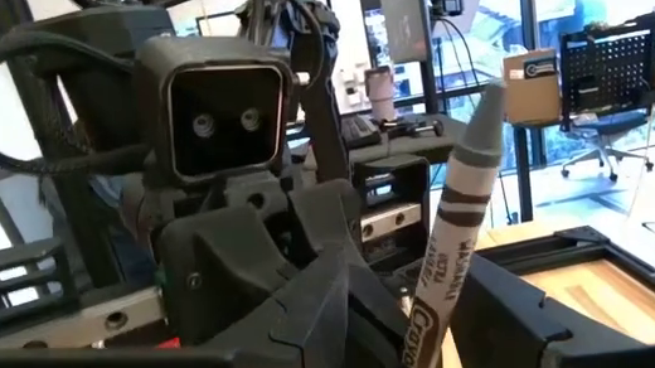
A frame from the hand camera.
further back: pixel (267,216) or pixel (304,304): pixel (267,216)
further back: pixel (621,303) or pixel (275,114): pixel (621,303)
further back: pixel (626,298) or pixel (329,280): pixel (626,298)
lens-to-pixel (212,68) distance: 146 mm
distance from pixel (212,68) to pixel (267,216): 55 mm
3D dist pixel (621,303) to pixel (626,298): 13 mm
Euclidean distance pixel (304,304) to pixel (275,114): 110 mm
